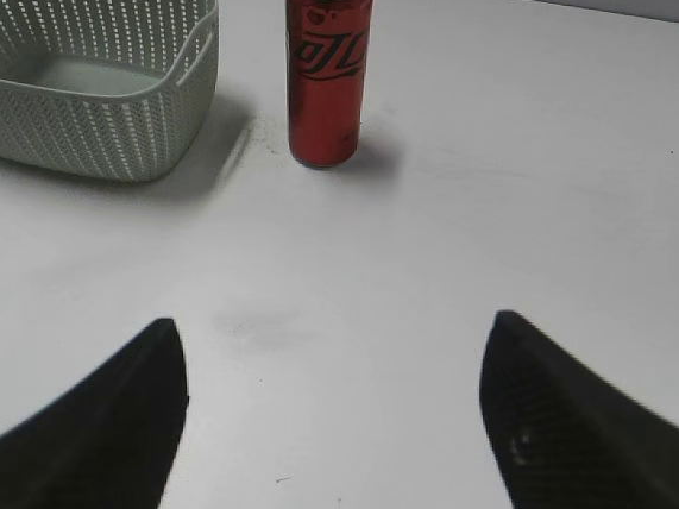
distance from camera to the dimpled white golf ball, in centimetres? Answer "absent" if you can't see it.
absent
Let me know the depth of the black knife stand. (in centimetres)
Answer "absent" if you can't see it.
absent
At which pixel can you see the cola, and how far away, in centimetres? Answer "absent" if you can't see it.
<328, 71>, 37.6 centimetres
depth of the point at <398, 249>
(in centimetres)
39.8 centimetres.
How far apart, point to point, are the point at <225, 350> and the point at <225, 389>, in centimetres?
2.5 centimetres.
